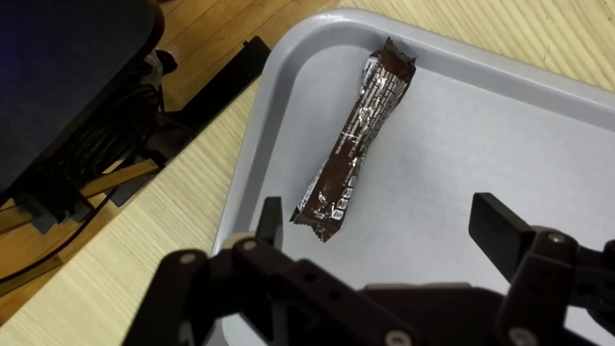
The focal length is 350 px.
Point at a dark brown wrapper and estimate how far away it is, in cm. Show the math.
Location: (353, 144)
Edge pixels: (312, 228), (398, 51)
Apparent span = sqrt((398 - 312)**2 + (228 - 51)**2) = 197 px
True span ~ 13.0 cm
Depth = focal length * true span / apparent span = 350 * 13.0 / 197 = 23.1 cm
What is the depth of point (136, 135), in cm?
41.3
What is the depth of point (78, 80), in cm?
23.9
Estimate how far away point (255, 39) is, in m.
0.91
